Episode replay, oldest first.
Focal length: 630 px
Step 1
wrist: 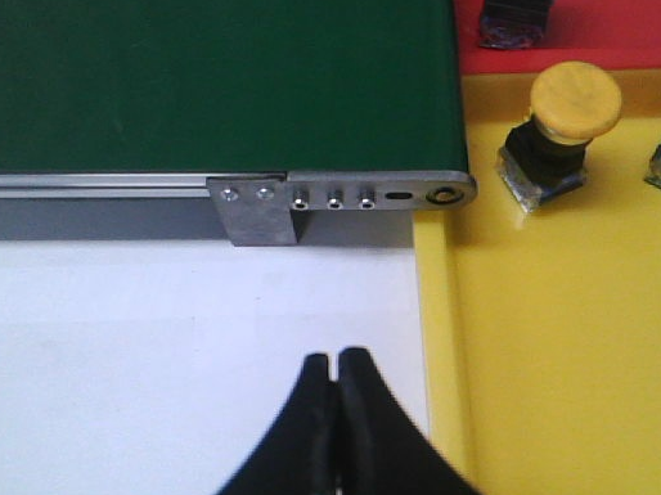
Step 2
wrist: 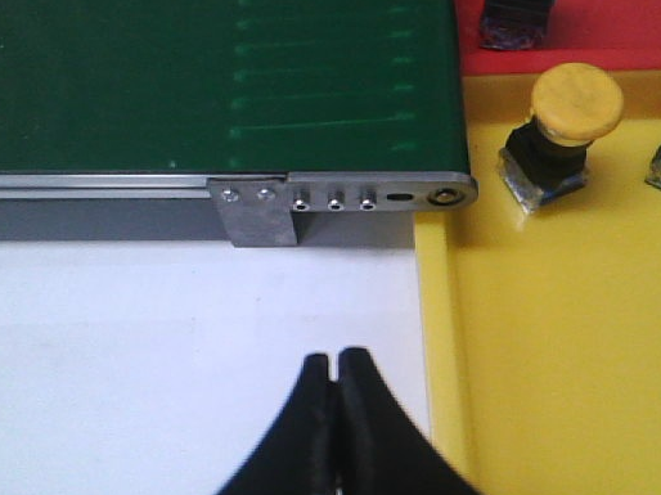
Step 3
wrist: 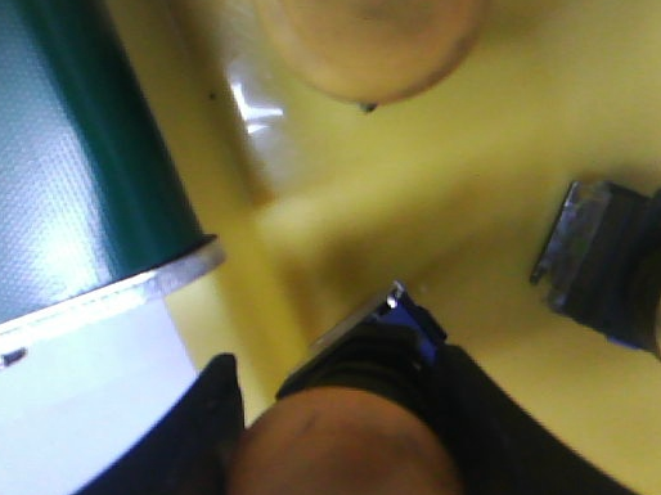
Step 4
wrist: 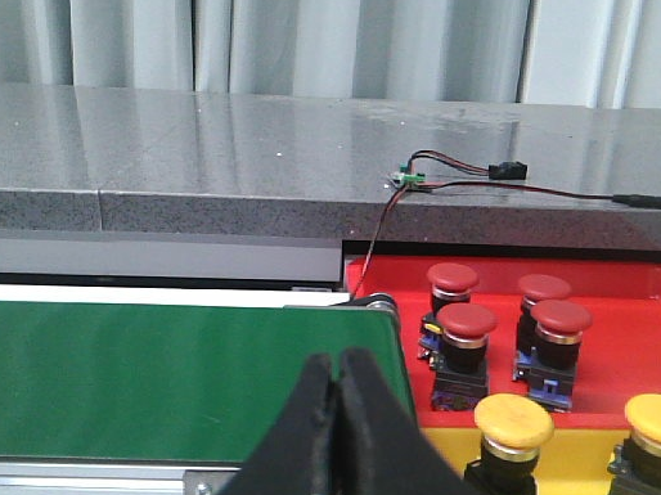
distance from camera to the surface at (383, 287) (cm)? 61.4cm.
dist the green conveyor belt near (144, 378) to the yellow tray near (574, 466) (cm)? 25.9cm.
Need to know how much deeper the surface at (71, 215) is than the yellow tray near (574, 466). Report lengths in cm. 21.2cm.
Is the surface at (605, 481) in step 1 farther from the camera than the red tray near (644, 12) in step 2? No.
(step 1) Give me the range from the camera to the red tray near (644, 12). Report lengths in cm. 38.0cm.
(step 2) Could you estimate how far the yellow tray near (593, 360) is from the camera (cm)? 29.4cm.
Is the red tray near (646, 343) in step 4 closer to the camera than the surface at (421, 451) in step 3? No.
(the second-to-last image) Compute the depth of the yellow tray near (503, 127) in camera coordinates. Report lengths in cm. 18.2cm.
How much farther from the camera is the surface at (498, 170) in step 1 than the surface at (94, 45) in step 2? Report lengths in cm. 4.5cm.
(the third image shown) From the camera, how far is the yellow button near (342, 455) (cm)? 8.1cm.
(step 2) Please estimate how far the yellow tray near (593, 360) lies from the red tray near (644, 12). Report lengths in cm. 22.0cm.
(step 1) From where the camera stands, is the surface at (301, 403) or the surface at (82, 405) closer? The surface at (301, 403).
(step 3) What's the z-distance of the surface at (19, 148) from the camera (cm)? 11.1cm.
